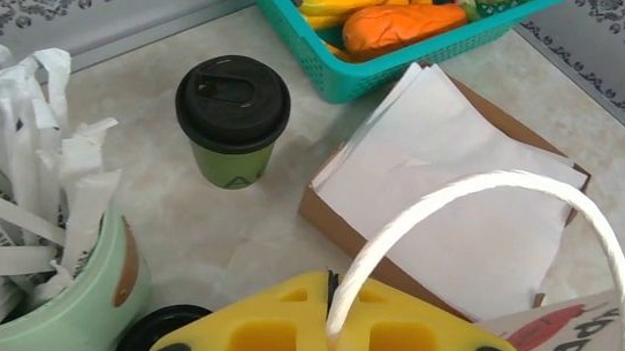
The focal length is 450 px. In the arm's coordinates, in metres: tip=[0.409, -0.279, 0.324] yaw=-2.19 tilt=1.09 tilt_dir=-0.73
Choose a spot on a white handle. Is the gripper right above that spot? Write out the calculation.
White handle: pixel (399, 226)
Spot straight below the gripper: (333, 296)
Gap right in the image ~ 0.005 m
Gap up in the image ~ 0.003 m
Image right, in the arm's axes = (cos(yaw), sin(yaw)) = (cos(-2.19), sin(-2.19)) = (-0.580, -0.814)
Image up, in the arm's axes = (-sin(yaw), cos(yaw)) = (0.814, -0.580)
Move = gap right * image right + gap up * image up = 0.005 * (-0.580, -0.814) + 0.003 * (0.814, -0.580) = (0.000, -0.006) m
Target = tip + move = (0.409, -0.279) + (0.000, -0.006) = (0.409, -0.285) m
Distance to move = sqrt(0.000**2 + (-0.006)**2) = 0.006 m
Lined up (within 0.02 m)? 0.006 < 0.02, so yes
